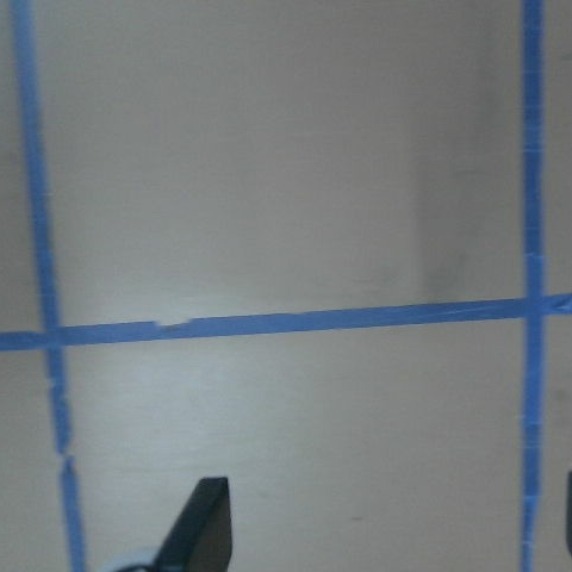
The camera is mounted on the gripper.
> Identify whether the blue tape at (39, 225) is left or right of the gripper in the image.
left
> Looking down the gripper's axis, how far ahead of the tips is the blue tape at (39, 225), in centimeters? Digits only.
11.8
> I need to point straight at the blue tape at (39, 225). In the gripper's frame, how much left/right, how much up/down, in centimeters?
left: 16.8, up: 7.6
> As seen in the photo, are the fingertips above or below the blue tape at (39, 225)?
below
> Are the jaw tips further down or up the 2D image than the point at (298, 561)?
up
